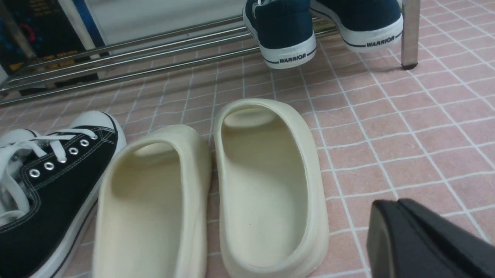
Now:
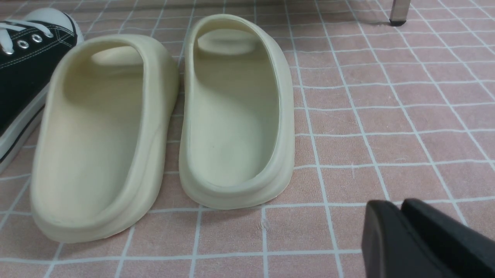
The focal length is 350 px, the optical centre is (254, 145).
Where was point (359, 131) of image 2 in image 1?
[388, 186]
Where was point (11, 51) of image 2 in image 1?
[64, 160]
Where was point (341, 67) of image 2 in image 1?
[361, 121]
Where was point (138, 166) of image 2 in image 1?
[185, 255]
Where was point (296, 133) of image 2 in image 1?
[326, 197]
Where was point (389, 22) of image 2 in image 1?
[401, 67]
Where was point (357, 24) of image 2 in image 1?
[370, 74]
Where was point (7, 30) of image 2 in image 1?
[60, 140]
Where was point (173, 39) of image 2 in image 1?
[201, 117]
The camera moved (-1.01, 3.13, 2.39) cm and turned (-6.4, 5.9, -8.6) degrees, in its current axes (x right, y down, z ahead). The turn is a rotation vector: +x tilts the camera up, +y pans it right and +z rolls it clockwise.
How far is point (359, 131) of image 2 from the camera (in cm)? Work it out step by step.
Same point in image 1: (388, 186)
Lens distortion: small
Without the rotation = (388, 186) rotated by (6.4, -5.9, 8.6) degrees = (343, 162)
Disparity in y = 162 - 131 = 31 px
Pixels from centre = 162 - 145 = 17 px
Depth = (focal length × move down - pixels from centre × move ahead) / disparity = (350 × 3.13 - 17 × 2.39) / 31 = (1095.5 - 40.63) / 31 = 1054.87 / 31 = 34.0 cm
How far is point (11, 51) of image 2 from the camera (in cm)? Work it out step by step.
Same point in image 1: (64, 160)
Lens distortion: small
Without the rotation = (64, 160) rotated by (6.4, -5.9, 8.6) degrees = (16, 87)
Disparity in y = 87 - 51 = 36 px
Pixels from centre = 87 - 145 = -58 px
Depth = (focal length × move down - pixels from centre × move ahead) / disparity = (350 × 3.13 - (-58) × 2.39) / 36 = (1095.5 - (-138.62)) / 36 = 1234.12 / 36 = 34.3 cm
